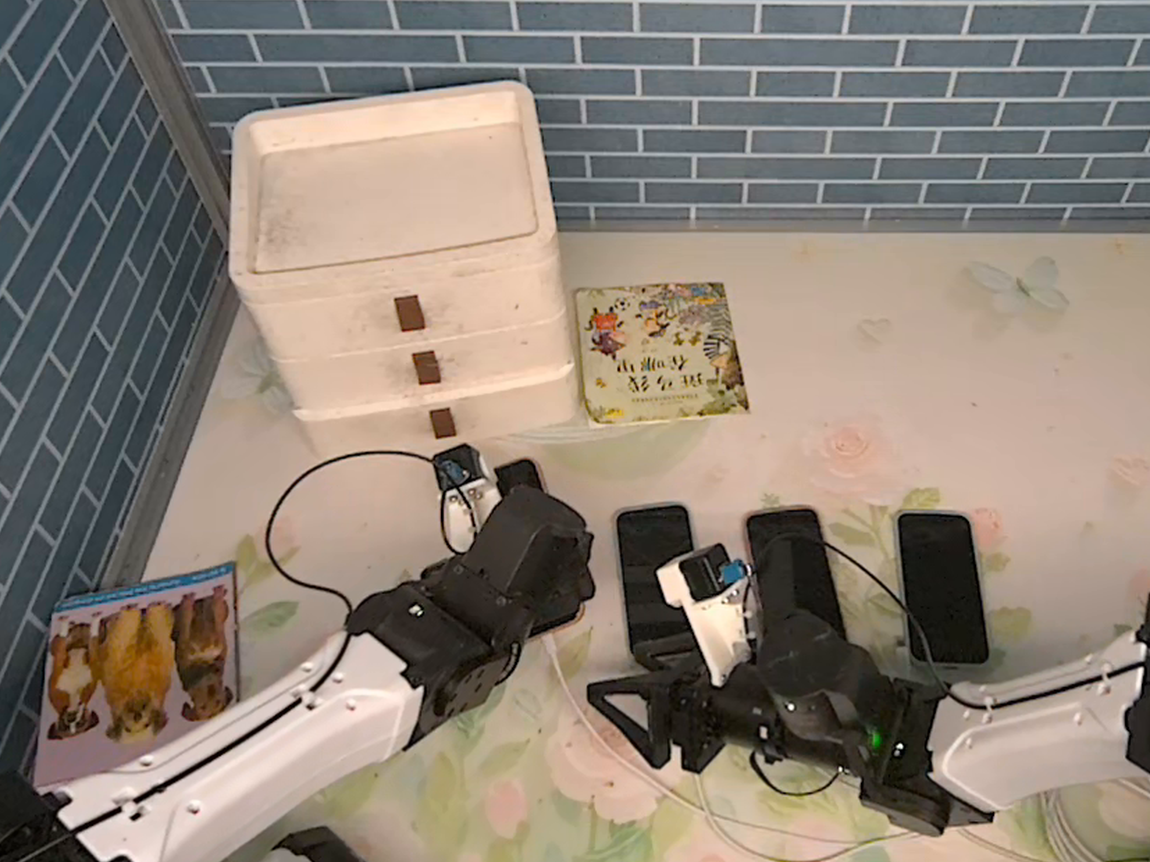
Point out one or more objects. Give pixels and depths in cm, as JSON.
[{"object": "green picture book", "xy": [661, 351], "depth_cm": 111.4}]
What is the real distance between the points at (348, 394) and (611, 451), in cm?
26.1
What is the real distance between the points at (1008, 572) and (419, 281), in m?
0.59
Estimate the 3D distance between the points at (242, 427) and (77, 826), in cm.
67.1
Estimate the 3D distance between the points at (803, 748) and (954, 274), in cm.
65.2
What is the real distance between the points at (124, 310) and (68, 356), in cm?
10.8
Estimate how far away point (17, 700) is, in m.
0.87
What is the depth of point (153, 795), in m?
0.46
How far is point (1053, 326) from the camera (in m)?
1.16
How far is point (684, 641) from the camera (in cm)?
81.0
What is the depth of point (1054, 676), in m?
0.57
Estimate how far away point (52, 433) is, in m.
0.90
